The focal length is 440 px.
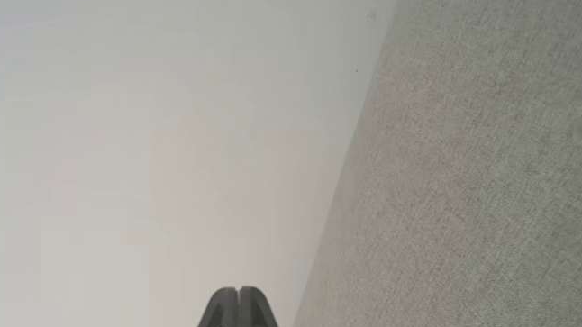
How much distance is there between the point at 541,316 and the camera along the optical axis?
168 millimetres

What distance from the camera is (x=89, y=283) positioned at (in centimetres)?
66.2

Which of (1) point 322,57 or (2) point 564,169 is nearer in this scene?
(2) point 564,169

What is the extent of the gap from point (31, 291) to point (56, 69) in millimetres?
354

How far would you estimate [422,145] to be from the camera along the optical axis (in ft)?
0.880

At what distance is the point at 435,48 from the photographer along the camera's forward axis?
0.281 metres

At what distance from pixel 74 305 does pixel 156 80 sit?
394 mm

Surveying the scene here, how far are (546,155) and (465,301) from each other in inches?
2.80

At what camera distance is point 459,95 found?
0.244 metres

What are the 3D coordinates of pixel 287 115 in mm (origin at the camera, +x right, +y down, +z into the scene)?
(-5, -62, 616)

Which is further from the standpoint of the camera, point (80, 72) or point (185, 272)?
point (185, 272)

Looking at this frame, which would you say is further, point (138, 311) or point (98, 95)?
point (138, 311)

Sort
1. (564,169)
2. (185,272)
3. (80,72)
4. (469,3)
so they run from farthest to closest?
1. (185,272)
2. (80,72)
3. (469,3)
4. (564,169)

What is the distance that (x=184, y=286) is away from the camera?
698 mm

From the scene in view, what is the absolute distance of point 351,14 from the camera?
22.69 inches

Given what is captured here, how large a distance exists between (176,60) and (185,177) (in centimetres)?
16.0

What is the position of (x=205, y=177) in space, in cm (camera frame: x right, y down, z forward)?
(-12.1, 2.1, 63.4)

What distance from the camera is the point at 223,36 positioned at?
567 millimetres

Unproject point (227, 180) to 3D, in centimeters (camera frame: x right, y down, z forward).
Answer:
(-9.1, 2.5, 64.0)

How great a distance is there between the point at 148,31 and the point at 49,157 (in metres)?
0.217

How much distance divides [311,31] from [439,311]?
0.429 m

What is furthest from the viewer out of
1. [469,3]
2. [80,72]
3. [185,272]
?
[185,272]

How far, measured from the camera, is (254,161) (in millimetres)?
634
